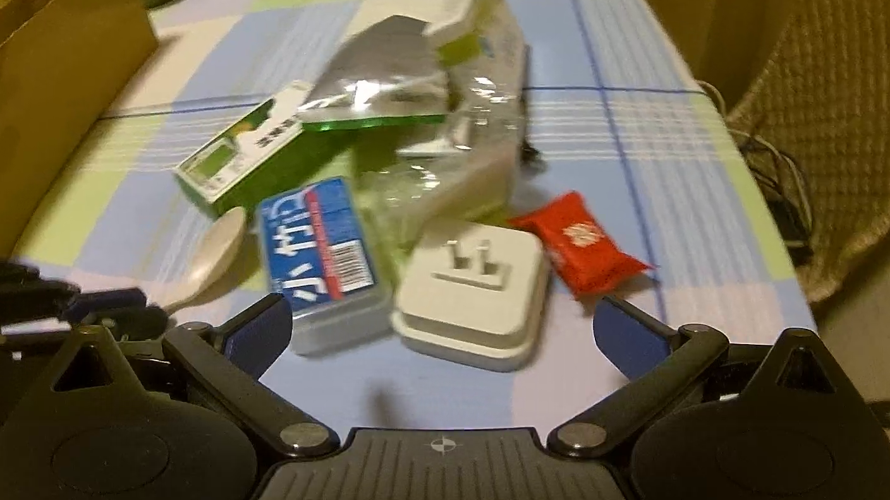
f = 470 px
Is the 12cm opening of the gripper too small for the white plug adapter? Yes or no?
no
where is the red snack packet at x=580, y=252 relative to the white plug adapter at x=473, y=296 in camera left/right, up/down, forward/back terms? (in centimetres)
5.2 right / 1.6 up / 1.8 forward
